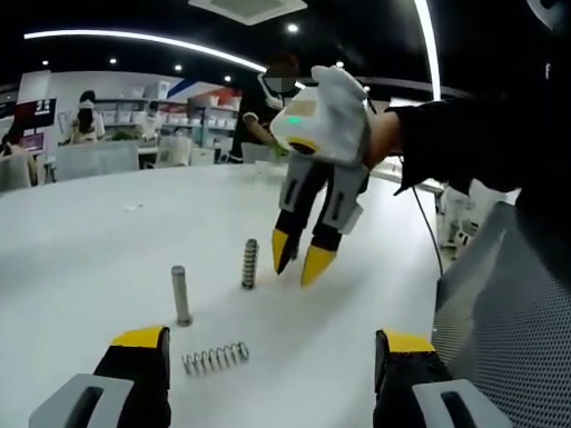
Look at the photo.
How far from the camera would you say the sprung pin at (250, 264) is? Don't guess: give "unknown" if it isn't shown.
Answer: about 25.3 centimetres
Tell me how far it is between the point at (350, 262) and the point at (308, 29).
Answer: about 376.7 centimetres
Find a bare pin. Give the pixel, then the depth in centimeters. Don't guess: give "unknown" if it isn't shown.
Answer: (180, 295), 17.6 centimetres
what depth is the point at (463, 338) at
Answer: about 17.2 centimetres
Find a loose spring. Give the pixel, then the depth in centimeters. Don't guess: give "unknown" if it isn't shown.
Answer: (214, 359), 15.6 centimetres
